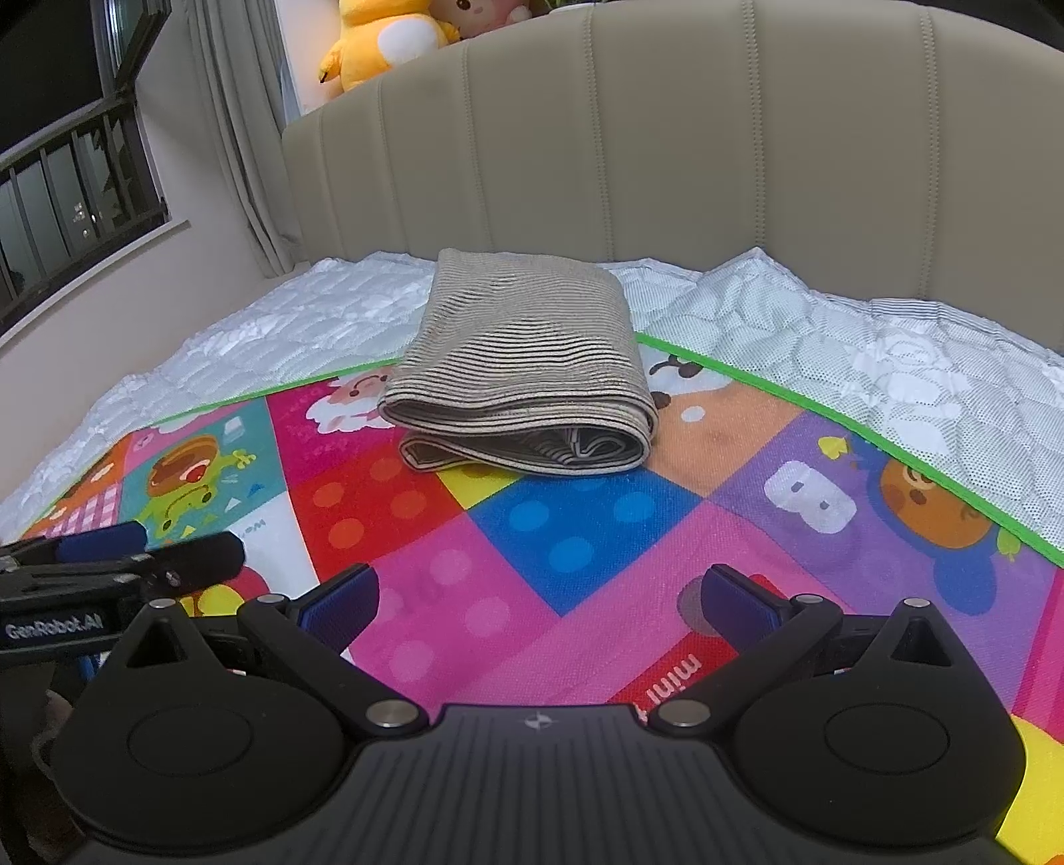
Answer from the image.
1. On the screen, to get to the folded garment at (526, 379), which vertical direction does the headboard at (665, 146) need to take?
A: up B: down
B
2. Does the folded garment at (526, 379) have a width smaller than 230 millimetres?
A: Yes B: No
A
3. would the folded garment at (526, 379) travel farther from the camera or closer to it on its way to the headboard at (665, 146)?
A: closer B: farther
B
